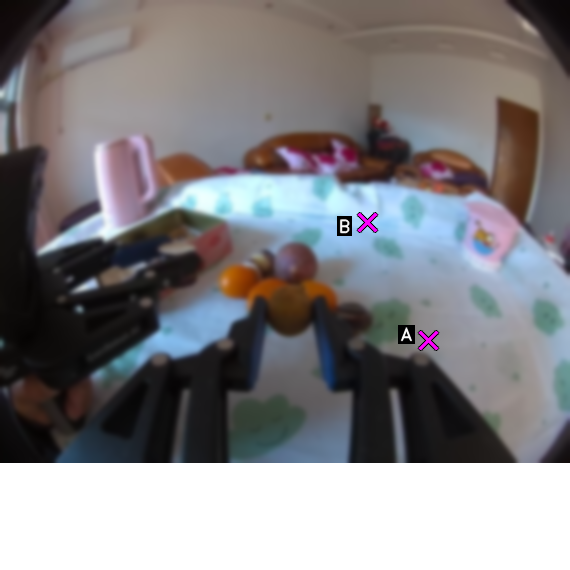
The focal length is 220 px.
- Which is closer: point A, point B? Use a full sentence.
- The nearer to the camera, of point A and point B, is point A.
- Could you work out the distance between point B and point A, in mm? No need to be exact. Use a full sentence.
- Measured point to point, point B and point A are 243 mm apart.
